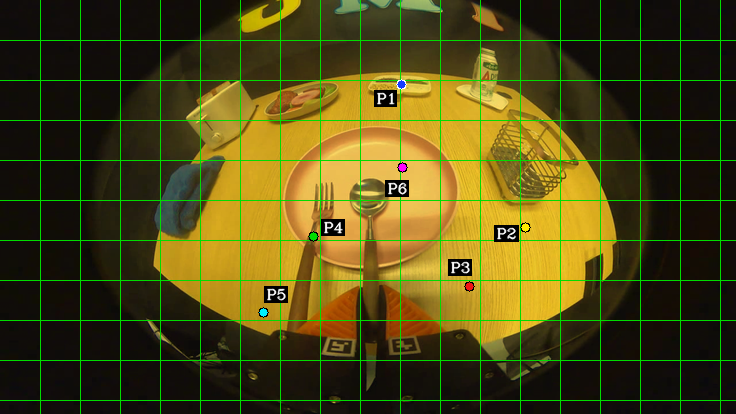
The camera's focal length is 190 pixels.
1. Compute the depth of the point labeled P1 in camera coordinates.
36.8 centimeters
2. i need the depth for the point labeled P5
15.8 centimeters
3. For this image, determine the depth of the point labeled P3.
15.7 centimeters
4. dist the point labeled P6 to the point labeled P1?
33.4 centimeters
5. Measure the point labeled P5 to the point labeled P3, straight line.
23.6 centimeters
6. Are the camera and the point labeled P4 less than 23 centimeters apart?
yes
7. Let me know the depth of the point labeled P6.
23.9 centimeters
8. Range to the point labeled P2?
17.7 centimeters
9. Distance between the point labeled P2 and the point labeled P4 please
25.7 centimeters
